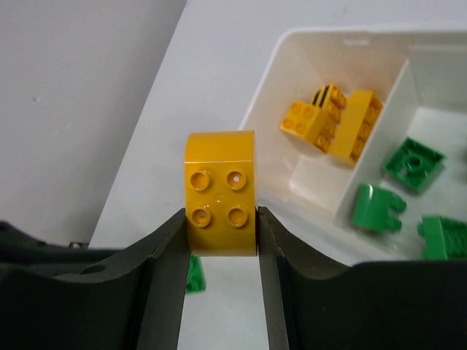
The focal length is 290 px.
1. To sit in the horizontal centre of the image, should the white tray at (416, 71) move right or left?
Left.
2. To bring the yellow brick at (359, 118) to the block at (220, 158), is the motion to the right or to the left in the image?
Left.
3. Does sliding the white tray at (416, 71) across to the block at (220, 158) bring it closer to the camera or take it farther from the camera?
Closer.
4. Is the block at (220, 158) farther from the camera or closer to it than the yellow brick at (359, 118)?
Closer.
